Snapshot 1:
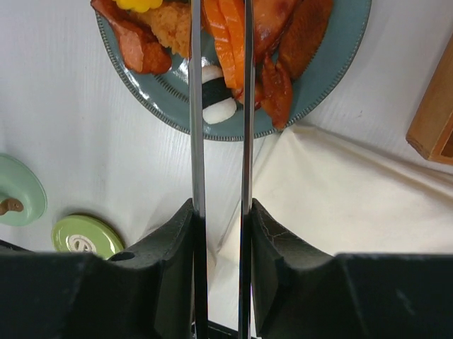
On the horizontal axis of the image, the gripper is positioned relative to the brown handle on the right.
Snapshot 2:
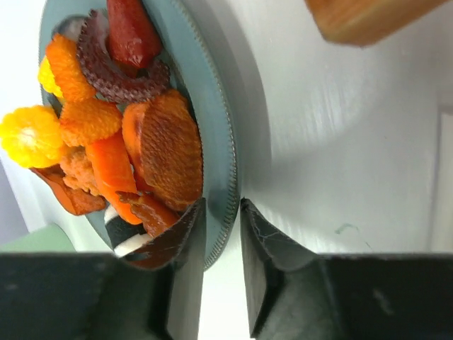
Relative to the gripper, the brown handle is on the right.
